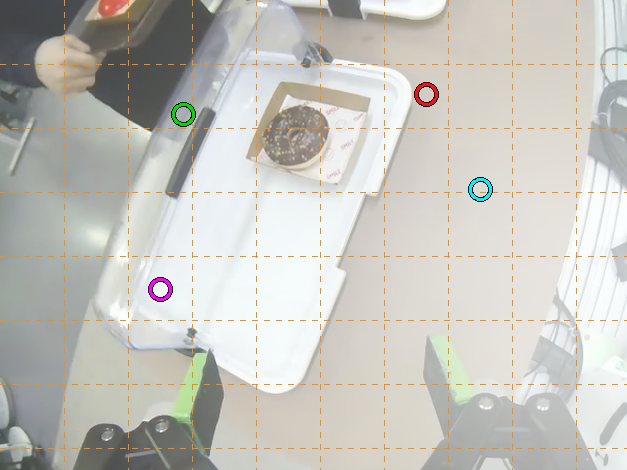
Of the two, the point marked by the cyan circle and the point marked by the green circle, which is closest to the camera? the point marked by the green circle
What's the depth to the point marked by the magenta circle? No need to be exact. 55 cm
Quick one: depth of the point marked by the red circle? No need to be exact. 49 cm
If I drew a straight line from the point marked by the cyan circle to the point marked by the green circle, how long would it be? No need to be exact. 36 cm
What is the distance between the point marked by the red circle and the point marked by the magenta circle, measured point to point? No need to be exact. 49 cm
